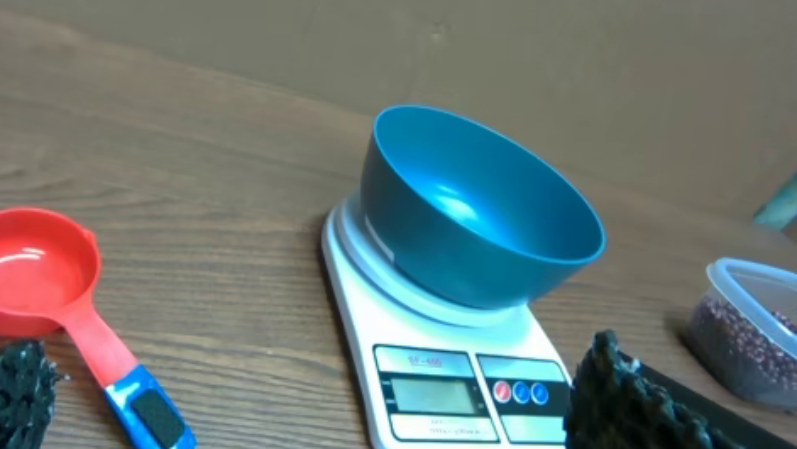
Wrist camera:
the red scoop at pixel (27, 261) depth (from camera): 28.2cm
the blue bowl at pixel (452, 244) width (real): 13.7cm
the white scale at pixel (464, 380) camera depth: 32.2cm
